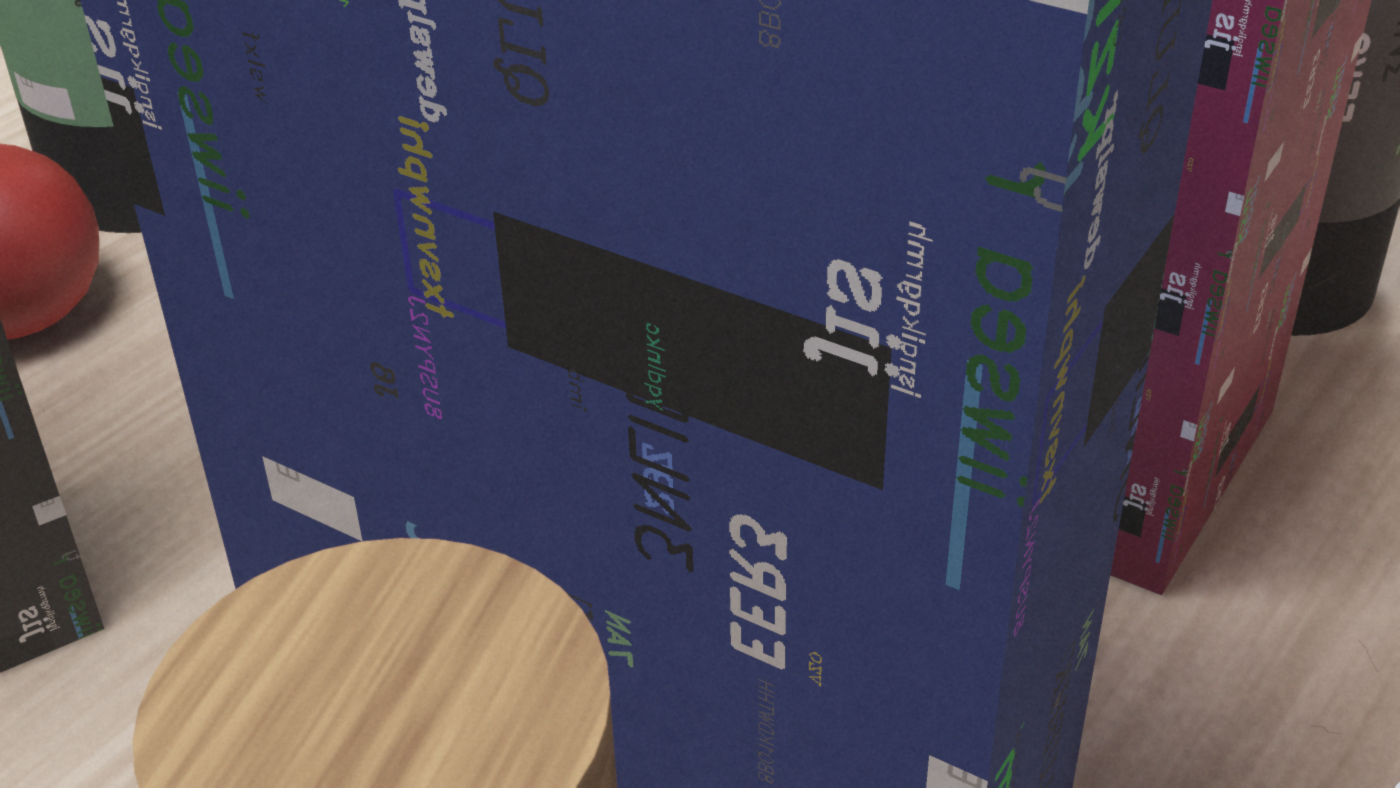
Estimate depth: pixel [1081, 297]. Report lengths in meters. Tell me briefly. Its depth is about 0.249 metres.
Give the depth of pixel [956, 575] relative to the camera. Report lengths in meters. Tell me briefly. Its depth is about 0.274 metres.
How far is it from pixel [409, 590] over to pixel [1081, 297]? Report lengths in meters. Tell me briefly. Roughly 0.152 metres in a straight line.
